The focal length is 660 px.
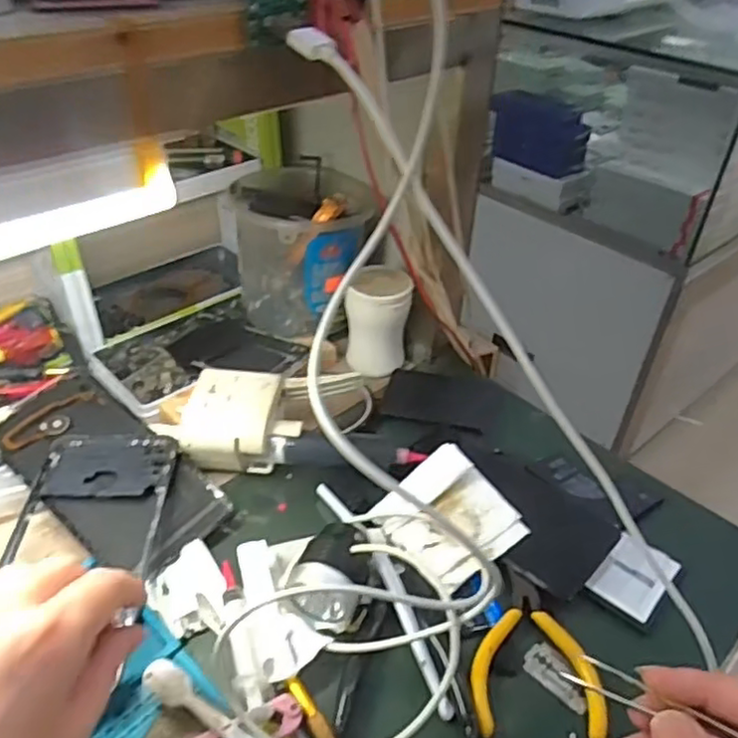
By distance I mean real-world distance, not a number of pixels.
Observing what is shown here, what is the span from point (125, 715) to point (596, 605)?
27.1cm

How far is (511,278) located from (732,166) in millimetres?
411

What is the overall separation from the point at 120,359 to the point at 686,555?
18.25 inches

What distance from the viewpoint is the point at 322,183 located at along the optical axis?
586 mm

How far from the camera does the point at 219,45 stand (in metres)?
0.305

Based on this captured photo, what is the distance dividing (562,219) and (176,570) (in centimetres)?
96.8

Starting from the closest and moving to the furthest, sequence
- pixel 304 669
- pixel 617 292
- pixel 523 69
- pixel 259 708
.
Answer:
pixel 259 708
pixel 304 669
pixel 617 292
pixel 523 69

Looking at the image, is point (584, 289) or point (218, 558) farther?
point (584, 289)

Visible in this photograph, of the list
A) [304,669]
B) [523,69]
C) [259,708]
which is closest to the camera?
[259,708]

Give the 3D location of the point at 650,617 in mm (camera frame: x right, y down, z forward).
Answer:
(166, 146, 388)

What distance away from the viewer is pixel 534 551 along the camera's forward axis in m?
0.413

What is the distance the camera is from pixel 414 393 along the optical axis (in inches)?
21.31

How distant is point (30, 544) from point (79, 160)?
256 mm

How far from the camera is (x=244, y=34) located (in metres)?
0.308

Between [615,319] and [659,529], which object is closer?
[659,529]

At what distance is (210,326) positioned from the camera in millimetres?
603

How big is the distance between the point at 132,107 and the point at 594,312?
1.021 m

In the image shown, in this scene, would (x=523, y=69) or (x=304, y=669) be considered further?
(x=523, y=69)

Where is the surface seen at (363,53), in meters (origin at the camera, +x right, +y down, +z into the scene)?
(-0.003, -0.161, 0.337)

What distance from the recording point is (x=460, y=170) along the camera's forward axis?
475 millimetres

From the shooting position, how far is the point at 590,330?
3.921 feet

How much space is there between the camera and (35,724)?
22.6 cm

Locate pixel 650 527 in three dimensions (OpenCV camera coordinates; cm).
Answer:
(19.1, 10.7, 44.6)
